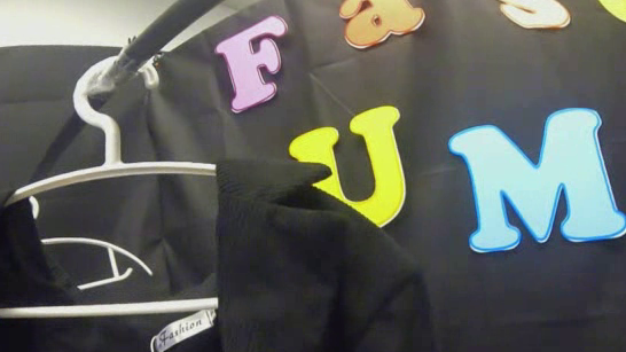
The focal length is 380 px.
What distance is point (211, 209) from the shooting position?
1.009 m

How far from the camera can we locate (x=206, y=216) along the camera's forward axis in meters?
1.013

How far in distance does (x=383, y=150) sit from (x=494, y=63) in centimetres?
36.5

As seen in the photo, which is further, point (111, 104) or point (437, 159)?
point (111, 104)

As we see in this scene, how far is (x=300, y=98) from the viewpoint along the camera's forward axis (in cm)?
97.4

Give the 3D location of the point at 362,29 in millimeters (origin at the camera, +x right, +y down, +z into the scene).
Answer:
(140, -457, 910)

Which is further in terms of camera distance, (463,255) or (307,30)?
(307,30)

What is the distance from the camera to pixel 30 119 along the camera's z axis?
1.111 m

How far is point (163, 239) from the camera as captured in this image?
108.9 cm

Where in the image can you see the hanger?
[112,170]

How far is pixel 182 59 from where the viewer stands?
1225 millimetres

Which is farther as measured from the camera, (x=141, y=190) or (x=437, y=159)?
(x=141, y=190)

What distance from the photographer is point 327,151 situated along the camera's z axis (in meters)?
0.911

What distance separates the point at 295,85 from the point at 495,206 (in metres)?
0.616

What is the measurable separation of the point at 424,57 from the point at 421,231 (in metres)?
0.464

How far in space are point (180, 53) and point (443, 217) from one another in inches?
42.71

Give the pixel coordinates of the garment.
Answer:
(312, 333)

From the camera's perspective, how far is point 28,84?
3.708ft

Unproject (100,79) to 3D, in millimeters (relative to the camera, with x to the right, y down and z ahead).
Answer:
(-138, -85, 215)
